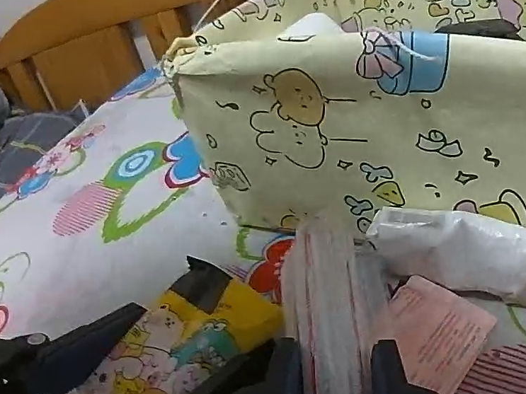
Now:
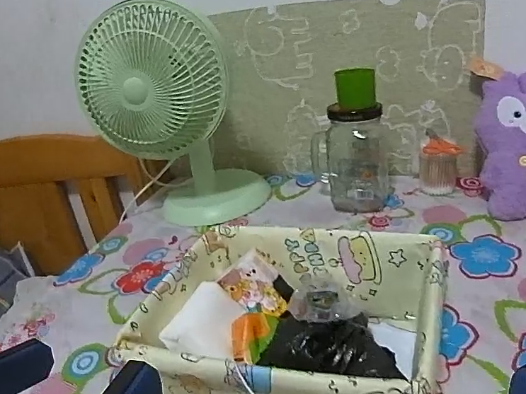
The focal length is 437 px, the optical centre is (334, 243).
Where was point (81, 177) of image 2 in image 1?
[147, 13]
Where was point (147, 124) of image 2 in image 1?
out of view
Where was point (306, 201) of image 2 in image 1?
hidden
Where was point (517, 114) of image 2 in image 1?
out of view
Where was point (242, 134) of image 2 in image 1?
out of view
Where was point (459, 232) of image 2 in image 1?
out of view
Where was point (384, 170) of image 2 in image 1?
out of view
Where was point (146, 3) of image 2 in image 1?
out of view
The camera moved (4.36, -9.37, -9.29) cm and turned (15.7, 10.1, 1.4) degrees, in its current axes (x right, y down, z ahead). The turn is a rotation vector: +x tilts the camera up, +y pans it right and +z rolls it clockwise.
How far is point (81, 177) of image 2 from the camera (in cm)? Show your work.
Same point in image 1: (147, 13)
Lens distortion: too large to triangulate
Depth ≈ 78.9 cm
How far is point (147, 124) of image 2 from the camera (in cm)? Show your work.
Same point in image 1: out of view, so can't triangulate
Depth ≈ 48.8 cm
